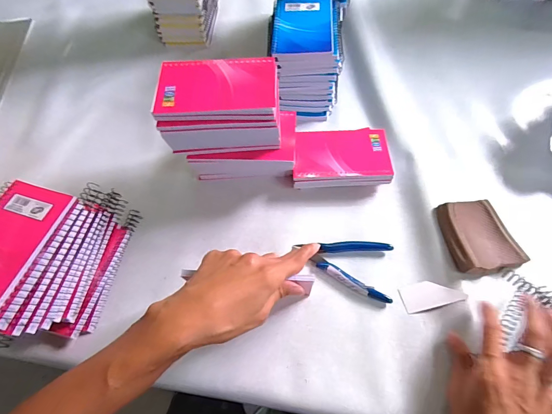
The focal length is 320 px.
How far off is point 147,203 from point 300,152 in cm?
22.8

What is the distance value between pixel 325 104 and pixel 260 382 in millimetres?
398

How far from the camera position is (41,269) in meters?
0.314

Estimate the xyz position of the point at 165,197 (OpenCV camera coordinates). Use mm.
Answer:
(-159, -14, 464)

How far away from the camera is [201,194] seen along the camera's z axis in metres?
0.466

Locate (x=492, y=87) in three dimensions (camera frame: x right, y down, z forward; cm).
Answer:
(37.4, -20.6, 55.5)

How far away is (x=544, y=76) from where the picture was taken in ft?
1.819

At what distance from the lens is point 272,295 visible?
11.69 inches

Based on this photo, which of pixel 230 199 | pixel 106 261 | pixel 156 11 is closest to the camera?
pixel 106 261

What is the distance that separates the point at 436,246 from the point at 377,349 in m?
0.145

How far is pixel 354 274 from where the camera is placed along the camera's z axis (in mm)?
398

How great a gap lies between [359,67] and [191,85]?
33.7 cm

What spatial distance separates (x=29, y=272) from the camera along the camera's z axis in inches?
12.11

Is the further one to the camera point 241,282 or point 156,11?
point 156,11

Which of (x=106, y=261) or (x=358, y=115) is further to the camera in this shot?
(x=358, y=115)

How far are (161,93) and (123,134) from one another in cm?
22.0

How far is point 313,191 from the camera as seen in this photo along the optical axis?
1.499 feet

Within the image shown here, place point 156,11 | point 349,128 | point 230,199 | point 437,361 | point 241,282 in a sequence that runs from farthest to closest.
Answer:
point 156,11
point 349,128
point 230,199
point 437,361
point 241,282

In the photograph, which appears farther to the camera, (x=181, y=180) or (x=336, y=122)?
(x=336, y=122)

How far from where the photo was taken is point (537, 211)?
1.378 ft

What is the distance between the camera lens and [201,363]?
0.347 metres

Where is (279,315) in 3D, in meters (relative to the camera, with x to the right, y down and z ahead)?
(0.004, 0.126, 0.373)

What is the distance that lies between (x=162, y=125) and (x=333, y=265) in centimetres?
25.5
